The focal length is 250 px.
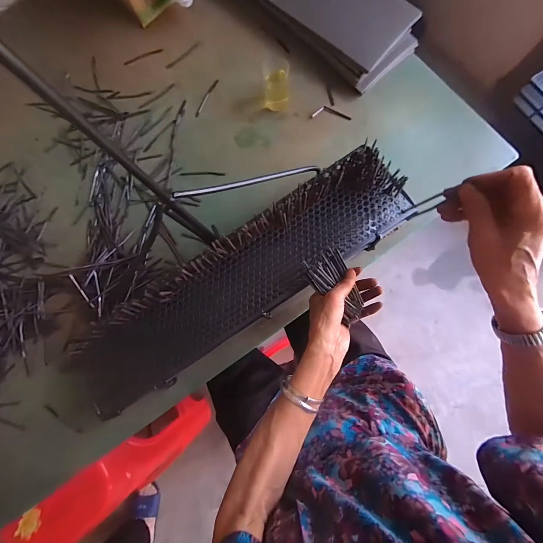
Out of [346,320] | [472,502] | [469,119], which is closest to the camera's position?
[472,502]

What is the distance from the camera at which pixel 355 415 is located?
1.266 ft

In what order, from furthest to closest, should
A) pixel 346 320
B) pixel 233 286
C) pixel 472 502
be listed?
pixel 233 286
pixel 346 320
pixel 472 502

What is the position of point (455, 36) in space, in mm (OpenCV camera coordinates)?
(1197, -1525, 1639)

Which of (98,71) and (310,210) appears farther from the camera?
(98,71)

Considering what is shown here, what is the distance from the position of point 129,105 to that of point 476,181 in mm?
672

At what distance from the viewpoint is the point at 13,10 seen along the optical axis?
66.1 cm

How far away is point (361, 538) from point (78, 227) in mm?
681

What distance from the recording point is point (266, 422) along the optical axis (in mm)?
328

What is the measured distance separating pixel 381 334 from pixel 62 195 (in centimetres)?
109.9

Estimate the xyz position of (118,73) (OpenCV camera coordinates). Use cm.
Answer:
(-34.9, -45.2, 58.7)

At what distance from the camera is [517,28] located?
1334mm

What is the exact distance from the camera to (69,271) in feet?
1.662

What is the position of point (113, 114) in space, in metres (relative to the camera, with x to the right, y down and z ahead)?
(-0.354, -0.352, 0.576)

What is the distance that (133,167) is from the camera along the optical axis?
0.223 metres

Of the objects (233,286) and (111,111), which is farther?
(111,111)

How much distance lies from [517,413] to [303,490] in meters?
0.286

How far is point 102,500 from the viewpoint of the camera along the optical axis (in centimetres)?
60.1

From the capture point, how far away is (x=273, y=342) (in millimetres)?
1104

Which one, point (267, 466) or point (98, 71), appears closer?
point (267, 466)

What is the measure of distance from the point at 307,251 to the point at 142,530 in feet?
4.021

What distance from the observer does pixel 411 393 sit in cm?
42.2

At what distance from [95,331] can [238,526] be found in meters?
0.326
